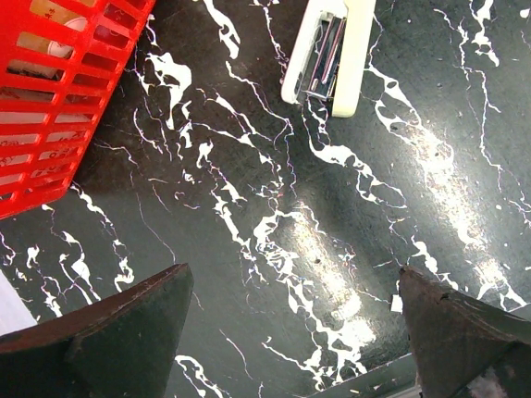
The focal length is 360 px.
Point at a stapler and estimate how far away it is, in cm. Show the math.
Location: (336, 27)
Endpoints: (294, 47), (364, 60)
Size in the image = sqrt((364 - 294)^2 + (60 - 47)^2) = 71 px
Physical size: about 4.7 cm
Distance from the camera = focal length * physical size / size in the image = 360 * 4.7 / 71 = 23.8 cm
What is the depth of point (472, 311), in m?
0.09
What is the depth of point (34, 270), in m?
0.33
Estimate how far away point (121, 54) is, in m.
0.25
